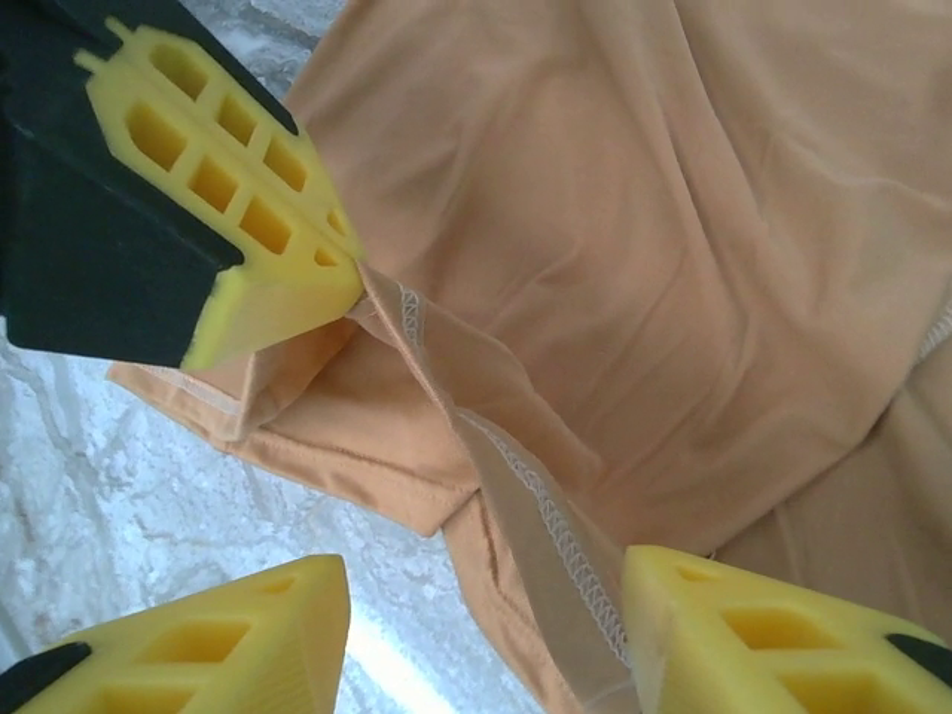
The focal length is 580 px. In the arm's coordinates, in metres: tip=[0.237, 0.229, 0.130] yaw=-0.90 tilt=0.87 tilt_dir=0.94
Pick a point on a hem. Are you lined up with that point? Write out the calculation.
Hem: at (551, 521)
Where the gripper would land, going straight down: (541, 581)
Gap right in the picture ≈ 0.002 m
Gap up in the picture ≈ 0.012 m
Picture right, in the arm's axes = (cos(yaw), sin(yaw)) = (cos(-0.90), sin(-0.90)) = (0.622, -0.783)
Picture up, in the arm's axes = (-sin(yaw), cos(yaw)) = (0.783, 0.622)
Move = gap right · picture right + gap up · picture up = 0.002 · (0.622, -0.783) + 0.012 · (0.783, 0.622) = (0.011, 0.006) m
Goal = tip + move = (0.237, 0.229) + (0.011, 0.006) = (0.248, 0.235) m
Length of the move = √(0.011² + 0.006²) = 0.013 m
Lined up (within 0.02 m)? 0.013 < 0.02, so yes
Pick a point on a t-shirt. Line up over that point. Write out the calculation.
T-shirt: at (670, 223)
Where the gripper would land, going straight down: (541, 581)
Gap right in the picture ≈ 0.044 m
Gap up in the picture ≈ 0.129 m
Picture right, in the arm's axes = (cos(yaw), sin(yaw)) = (cos(-0.90), sin(-0.90)) = (0.622, -0.783)
Picture up, in the arm's axes = (-sin(yaw), cos(yaw)) = (0.783, 0.622)
Move = gap right · picture right + gap up · picture up = 0.044 · (0.622, -0.783) + 0.129 · (0.783, 0.622) = (0.128, 0.046) m
Goal = tip + move = (0.237, 0.229) + (0.128, 0.046) = (0.365, 0.275) m
Length of the move = √(0.128² + 0.046²) = 0.136 m
Already lined up (within 0.02 m)? 0.136 ≥ 0.02, so no
